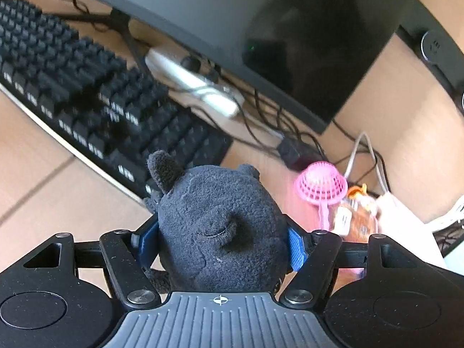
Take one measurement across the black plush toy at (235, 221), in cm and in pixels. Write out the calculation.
Actual size ~ 5.4 cm
Edges: (159, 221), (284, 221)
Size in the image = 284 - 159 = 125 px
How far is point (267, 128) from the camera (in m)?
0.488
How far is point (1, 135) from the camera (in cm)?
17.9
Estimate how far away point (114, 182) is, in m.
0.216
